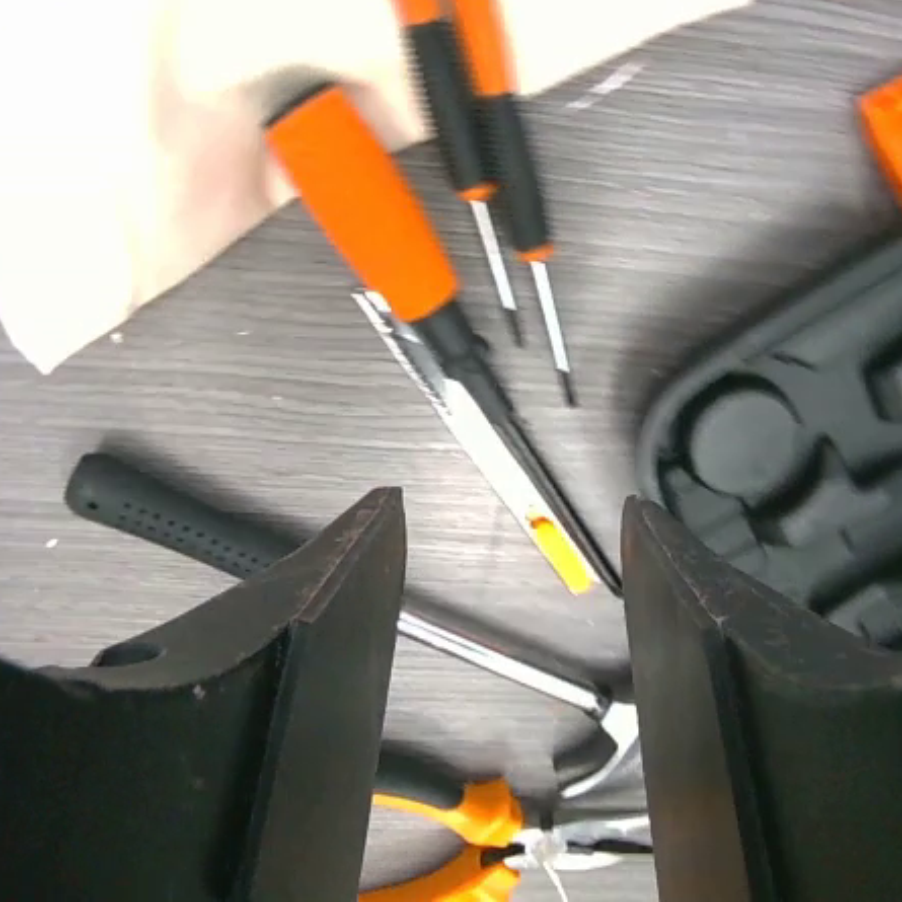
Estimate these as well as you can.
Operator: Where does the orange-and-black screwdriver at (351,187) sit, left or right, with respect to the gripper?
Robot: That's left.
Operator: From the wrist camera view, is the hammer on the gripper's left side? Write 1 for yes and 0 for no.
Robot: 1
Operator: Distance from the jaw tips to the hammer along the approach axis in mm? Roughly is fine.
Robot: 49 millimeters or so.
Operator: Question for the scene: gripper goes 60 millimeters ahead in its facing direction — is the orange-and-black screwdriver at (351,187) still beyond it? Write 1 for yes and 0 for no.
Robot: 1
